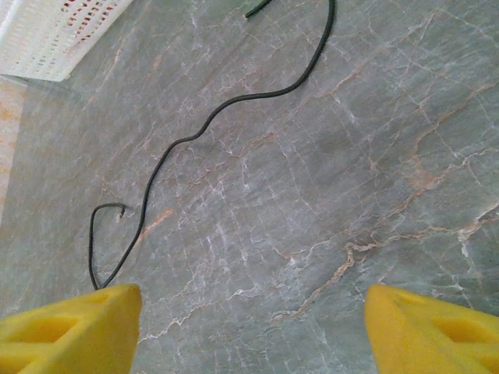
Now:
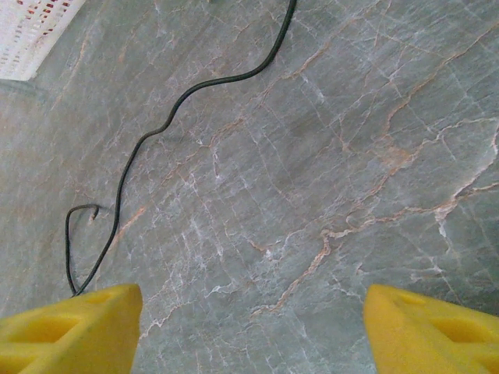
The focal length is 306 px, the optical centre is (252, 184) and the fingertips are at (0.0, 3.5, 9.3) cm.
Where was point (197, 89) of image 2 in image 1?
[230, 102]
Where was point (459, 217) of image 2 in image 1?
[482, 239]
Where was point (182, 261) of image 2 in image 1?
[206, 263]
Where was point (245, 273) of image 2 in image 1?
[268, 279]
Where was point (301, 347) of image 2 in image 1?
[320, 353]
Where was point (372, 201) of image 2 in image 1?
[397, 218]
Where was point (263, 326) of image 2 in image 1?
[284, 331]
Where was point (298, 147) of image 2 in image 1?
[327, 163]
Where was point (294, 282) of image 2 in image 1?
[316, 290]
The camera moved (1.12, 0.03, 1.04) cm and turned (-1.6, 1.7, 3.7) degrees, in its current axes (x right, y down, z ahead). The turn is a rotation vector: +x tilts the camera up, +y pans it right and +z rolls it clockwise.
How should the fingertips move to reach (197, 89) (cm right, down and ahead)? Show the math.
In image 1: (230, 102)
Lens distortion: small
With the camera's turn undone = (230, 102) rotated by (1.6, -1.7, -3.7) degrees = (215, 94)
Disparity in x = 215 - 197 = 18 px
Pixels from centre = 215 - 252 = -37 px
Depth = (focal length · move right - pixels from centre · move ahead) / disparity = (306 · 1.12 - (-37) · 1.04) / 18 = (342.72 - (-38.48)) / 18 = 381.2 / 18 = 21.2 cm
Right of the camera = (x - centre x) · depth / focal length = (197 - 252) · 21.2 / 306 = -3.8 cm
Down from the camera = (y - centre y) · depth / focal length = (89 - 184) · 21.2 / 306 = -6.6 cm
From the fingertips = (right, down, depth) - fingertips = (-3.8, -6.6, 21.2) - (0.0, 3.5, 9.3) = (-3.8, -10.1, 11.9) cm
Would the fingertips close on that exact spot? no
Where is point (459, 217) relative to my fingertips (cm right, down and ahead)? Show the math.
In image 1: (482, 239)
Lens distortion: small
With the camera's turn undone = (482, 239) rotated by (1.6, -1.7, -3.7) degrees = (470, 215)
Disparity in x = 470 - 459 = 11 px
Pixels from centre = 470 - 252 = 218 px
Depth = (focal length · move right - pixels from centre · move ahead) / disparity = (306 · 1.12 - 218 · 1.04) / 11 = (342.72 - 226.72) / 11 = 116 / 11 = 10.5 cm
Right of the camera = (x - centre x) · depth / focal length = (459 - 252) · 10.5 / 306 = 7.1 cm
Down from the camera = (y - centre y) · depth / focal length = (217 - 184) · 10.5 / 306 = 1.1 cm
From the fingertips = (right, down, depth) - fingertips = (7.1, 1.1, 10.5) - (0.0, 3.5, 9.3) = (7.1, -2.4, 1.2) cm
Would the fingertips close on that exact spot? no
